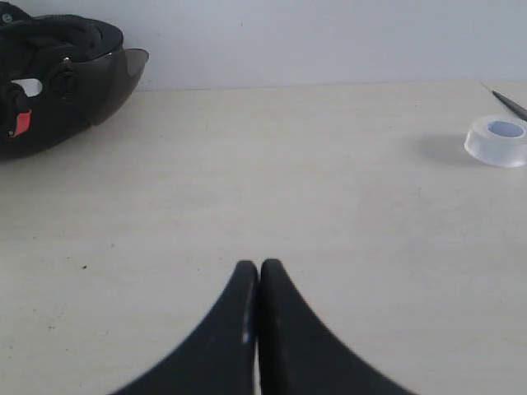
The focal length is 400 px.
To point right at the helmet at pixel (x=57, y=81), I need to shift 21.2 cm to the left and 2.1 cm up.
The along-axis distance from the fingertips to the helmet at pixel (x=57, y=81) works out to 34.4 cm.
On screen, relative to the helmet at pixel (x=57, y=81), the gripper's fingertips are lower.
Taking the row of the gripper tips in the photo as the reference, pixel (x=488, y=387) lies below it.
